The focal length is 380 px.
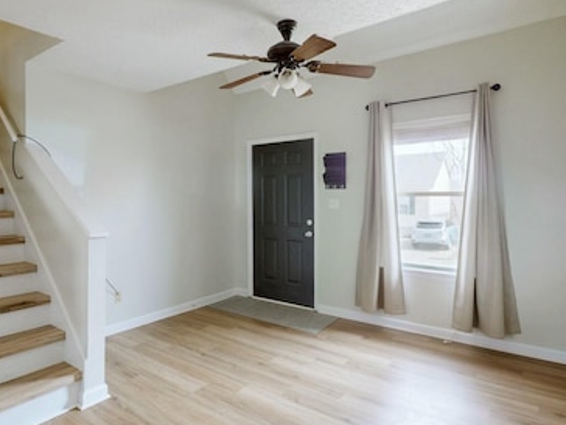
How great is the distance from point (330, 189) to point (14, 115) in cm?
321

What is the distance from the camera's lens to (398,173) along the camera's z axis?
3975 mm

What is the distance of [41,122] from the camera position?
3049 mm

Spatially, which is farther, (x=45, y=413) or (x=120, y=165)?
(x=120, y=165)

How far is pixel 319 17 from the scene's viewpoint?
2.38 m

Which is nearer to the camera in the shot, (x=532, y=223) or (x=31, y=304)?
(x=31, y=304)

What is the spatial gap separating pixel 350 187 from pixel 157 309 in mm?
2491

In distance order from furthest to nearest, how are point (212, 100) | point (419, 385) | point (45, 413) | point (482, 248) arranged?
point (212, 100), point (482, 248), point (419, 385), point (45, 413)

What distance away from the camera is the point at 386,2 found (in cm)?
223

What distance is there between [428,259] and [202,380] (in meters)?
2.41

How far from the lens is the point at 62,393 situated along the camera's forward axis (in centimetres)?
234

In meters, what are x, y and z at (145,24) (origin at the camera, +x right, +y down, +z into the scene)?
(-0.89, -1.21, 2.31)

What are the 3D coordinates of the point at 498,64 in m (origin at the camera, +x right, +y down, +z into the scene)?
(1.82, -1.28, 3.46)

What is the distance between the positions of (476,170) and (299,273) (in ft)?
7.19

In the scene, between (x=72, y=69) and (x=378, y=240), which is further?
(x=378, y=240)

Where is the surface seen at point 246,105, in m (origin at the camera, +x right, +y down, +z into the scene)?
(-0.51, -1.43, 5.00)

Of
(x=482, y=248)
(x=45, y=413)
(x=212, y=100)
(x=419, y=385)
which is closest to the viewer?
(x=45, y=413)

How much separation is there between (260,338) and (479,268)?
2040 millimetres

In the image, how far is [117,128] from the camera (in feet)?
12.0

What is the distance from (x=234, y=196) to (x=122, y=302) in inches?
80.0

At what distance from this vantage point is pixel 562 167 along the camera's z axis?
3.27m

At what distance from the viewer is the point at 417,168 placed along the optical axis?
12.8 ft

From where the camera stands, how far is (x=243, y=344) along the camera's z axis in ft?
11.6
